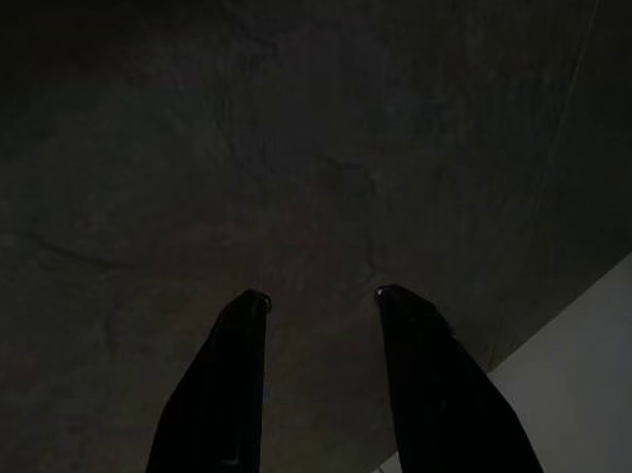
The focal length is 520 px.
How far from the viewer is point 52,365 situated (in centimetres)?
20.7

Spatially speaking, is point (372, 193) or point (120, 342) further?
point (372, 193)

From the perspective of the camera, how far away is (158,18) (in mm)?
148

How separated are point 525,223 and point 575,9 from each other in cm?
19.3

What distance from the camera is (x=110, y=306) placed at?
0.206m

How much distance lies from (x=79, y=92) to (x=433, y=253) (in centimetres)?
26.7

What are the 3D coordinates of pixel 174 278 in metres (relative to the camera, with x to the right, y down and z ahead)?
(-0.061, 0.018, 0.220)

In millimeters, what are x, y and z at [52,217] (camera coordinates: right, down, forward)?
(-87, -6, 166)

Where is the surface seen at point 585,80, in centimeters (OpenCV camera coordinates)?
(17.2, -10.0, 34.1)

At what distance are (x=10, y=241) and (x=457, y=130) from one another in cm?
22.2

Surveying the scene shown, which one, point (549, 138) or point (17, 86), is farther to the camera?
point (549, 138)

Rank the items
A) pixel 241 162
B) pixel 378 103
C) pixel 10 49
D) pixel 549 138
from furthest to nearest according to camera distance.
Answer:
pixel 549 138
pixel 378 103
pixel 241 162
pixel 10 49

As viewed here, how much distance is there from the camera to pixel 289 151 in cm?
21.4

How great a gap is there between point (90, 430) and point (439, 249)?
0.805 ft

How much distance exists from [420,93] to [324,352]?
19.0 centimetres

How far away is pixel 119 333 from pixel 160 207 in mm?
66

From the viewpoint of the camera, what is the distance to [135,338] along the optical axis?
0.749 feet

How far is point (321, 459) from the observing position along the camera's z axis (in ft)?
1.695

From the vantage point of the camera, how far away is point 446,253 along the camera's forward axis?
37.6cm

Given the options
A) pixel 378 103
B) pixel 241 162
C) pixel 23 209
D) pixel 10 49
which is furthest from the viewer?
pixel 378 103

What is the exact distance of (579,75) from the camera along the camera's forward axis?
0.329 m

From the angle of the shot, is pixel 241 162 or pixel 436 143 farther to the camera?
pixel 436 143

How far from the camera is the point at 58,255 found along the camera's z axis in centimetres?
17.6
